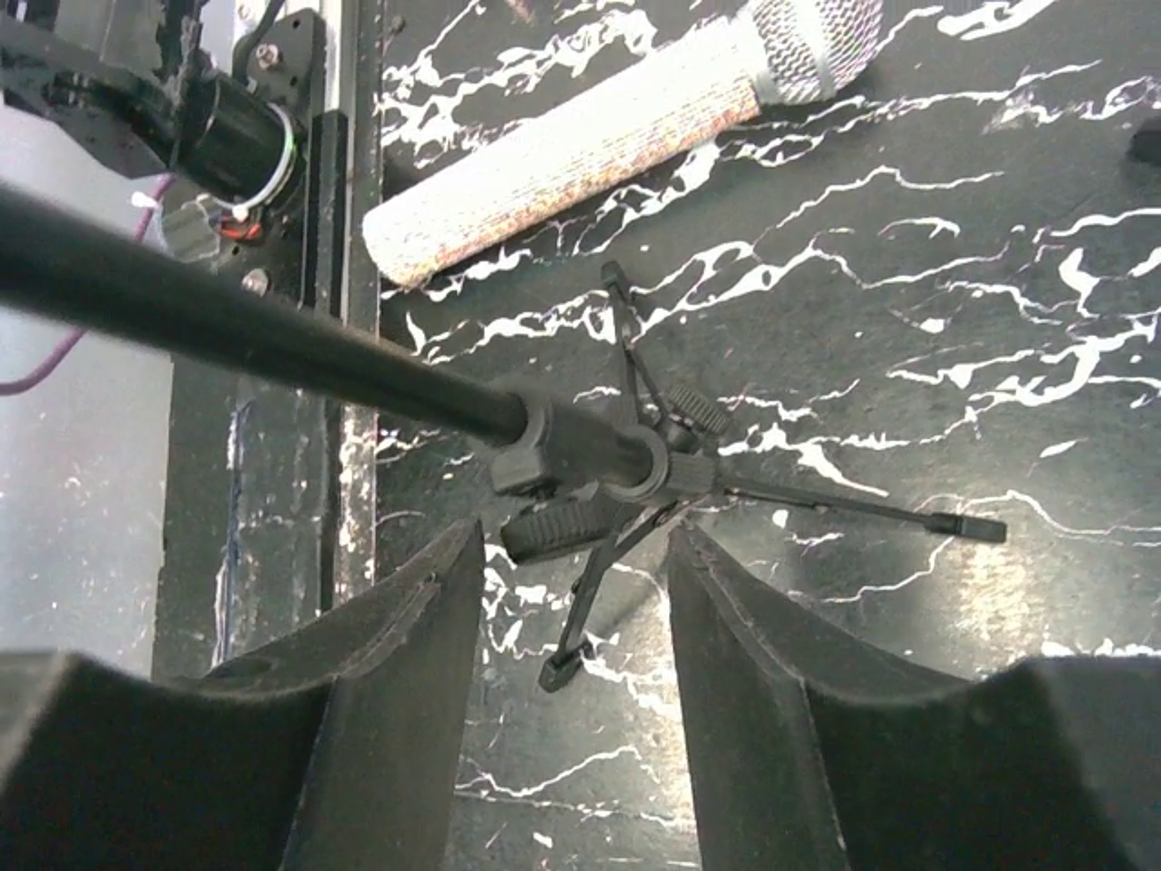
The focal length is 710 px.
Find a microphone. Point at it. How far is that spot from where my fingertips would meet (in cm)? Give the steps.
Where the fingertips would meet: pixel (574, 537), depth ≈ 14.9 cm
Microphone: pixel (784, 53), depth ≈ 26.0 cm
Forward = object depth - fingertip depth = 26.0 - 14.9 = 11.1 cm
Right of the fingertips ≈ 7.6 cm
Down from the fingertips ≈ -16.3 cm
Distance = sqrt(forward^2 + right^2 + down^2) = sqrt(11.1^2 + 7.6^2 + (-16.3)^2) = 21.1 cm
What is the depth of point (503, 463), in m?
0.142
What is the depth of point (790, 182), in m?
0.293
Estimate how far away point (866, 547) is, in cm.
25.9
